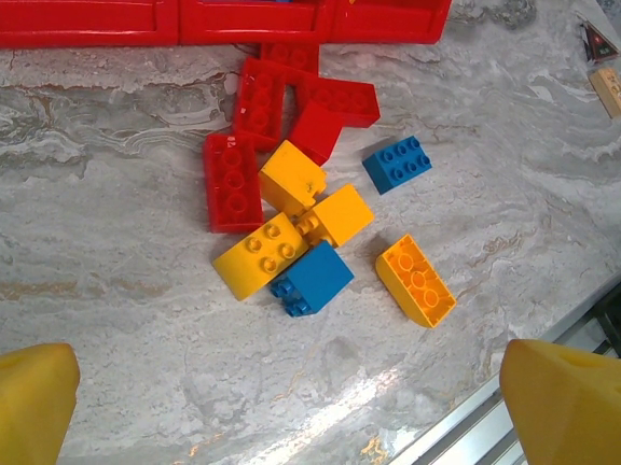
With a gradient filter shading the upper part of the frame, which of the blue lego brick at <397, 164> or the yellow lego at <256, 261> receives heavier shading?
(1) the blue lego brick
(2) the yellow lego
=> 1
Which is nearer the right edge of the frame, the yellow lego at <256, 261> or the blue lego brick at <397, 164>?
(1) the blue lego brick
(2) the yellow lego
=> 1
So that the arms' paths don't cross, which object should the right-hand arm in the image handle, the yellow lego at <256, 261> or the blue lego brick at <397, 164>?
(1) the yellow lego
(2) the blue lego brick
=> 2
With y measured upward from the image's bottom edge, which of the yellow lego at <256, 261> or the blue lego brick at <397, 164> comes first when sorting by y descending?
(1) the blue lego brick
(2) the yellow lego
=> 1
